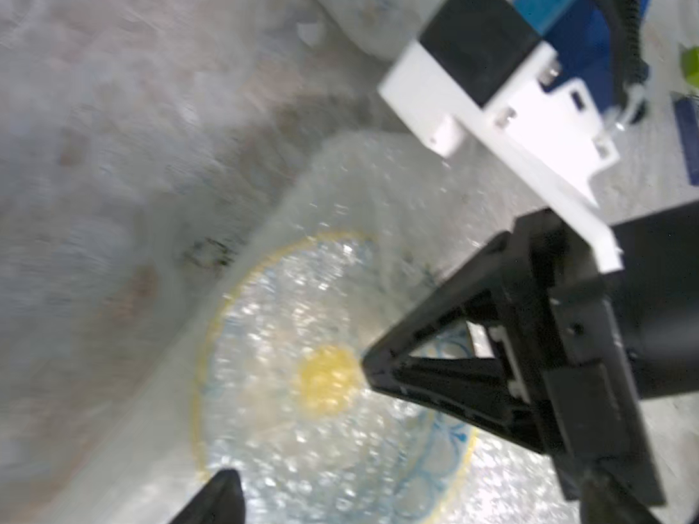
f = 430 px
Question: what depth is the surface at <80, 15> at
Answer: about 212 mm

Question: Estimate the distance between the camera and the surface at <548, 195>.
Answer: about 114 mm

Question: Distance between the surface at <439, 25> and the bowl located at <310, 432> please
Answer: about 148 mm

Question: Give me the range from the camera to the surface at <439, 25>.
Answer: about 118 mm

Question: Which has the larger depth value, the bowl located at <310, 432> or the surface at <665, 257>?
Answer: the bowl located at <310, 432>

